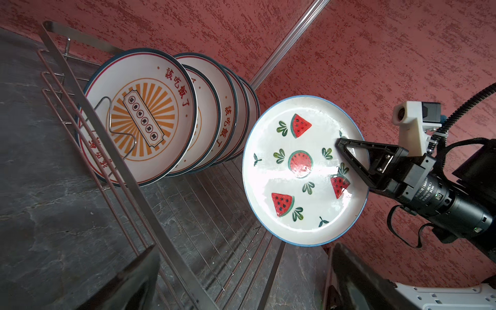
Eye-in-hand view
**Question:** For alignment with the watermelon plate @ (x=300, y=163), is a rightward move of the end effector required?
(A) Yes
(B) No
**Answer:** A

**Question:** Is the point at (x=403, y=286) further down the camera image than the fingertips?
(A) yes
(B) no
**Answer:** A

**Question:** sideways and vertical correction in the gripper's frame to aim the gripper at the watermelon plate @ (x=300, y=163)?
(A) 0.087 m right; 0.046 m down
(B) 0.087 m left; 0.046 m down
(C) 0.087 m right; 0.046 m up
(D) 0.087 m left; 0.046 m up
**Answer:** A

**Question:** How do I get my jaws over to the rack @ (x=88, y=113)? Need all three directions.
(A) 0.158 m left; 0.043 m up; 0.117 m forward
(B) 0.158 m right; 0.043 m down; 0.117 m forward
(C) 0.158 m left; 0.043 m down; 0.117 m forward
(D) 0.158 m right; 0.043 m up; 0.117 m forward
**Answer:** A

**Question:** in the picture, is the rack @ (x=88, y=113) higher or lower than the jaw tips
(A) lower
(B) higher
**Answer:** B

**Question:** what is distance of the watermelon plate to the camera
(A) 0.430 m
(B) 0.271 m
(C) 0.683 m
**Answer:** B

